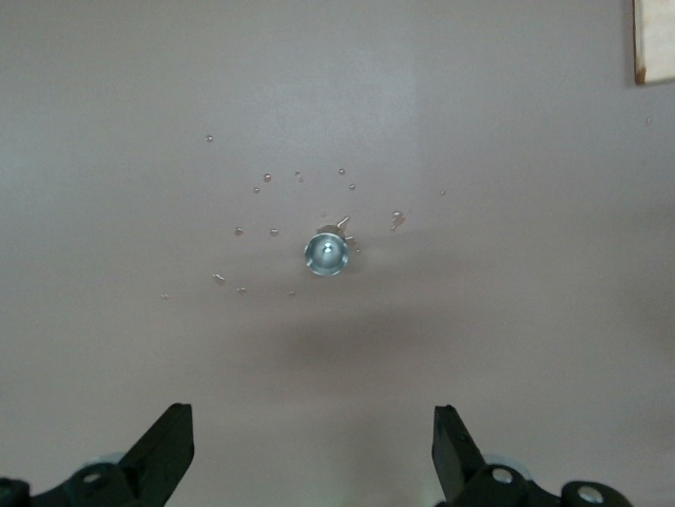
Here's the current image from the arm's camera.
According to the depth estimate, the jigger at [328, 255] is 45.9 centimeters from the camera.
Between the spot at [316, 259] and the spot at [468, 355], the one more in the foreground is the spot at [316, 259].
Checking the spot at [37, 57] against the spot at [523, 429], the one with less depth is the spot at [37, 57].
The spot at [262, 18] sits 51.0 centimeters from the camera.
